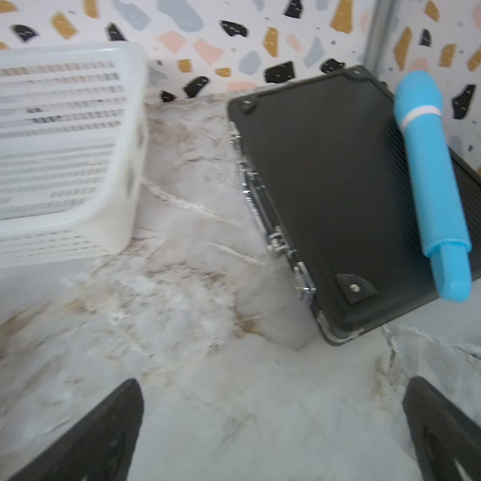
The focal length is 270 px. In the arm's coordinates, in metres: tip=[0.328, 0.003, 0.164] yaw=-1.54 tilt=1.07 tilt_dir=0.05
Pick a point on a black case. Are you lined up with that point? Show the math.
Black case: at (345, 187)
Going straight down, the gripper lands at: (282, 418)
Gap right in the image: about 0.063 m
Gap up in the image: about 0.175 m
Image right, in the arm's axes = (cos(yaw), sin(yaw)) = (cos(-1.54), sin(-1.54)) = (0.031, -1.000)
Image up, in the arm's axes = (-sin(yaw), cos(yaw)) = (1.000, 0.031)
Move = gap right * image right + gap up * image up = 0.063 * (0.031, -1.000) + 0.175 * (1.000, 0.031) = (0.177, -0.058) m
Target = tip + move = (0.328, 0.003) + (0.177, -0.058) = (0.505, -0.055) m
Length of the move = sqrt(0.177^2 + (-0.058)^2) = 0.186 m
Lined up (within 0.02 m)? 0.186 >= 0.02, so no
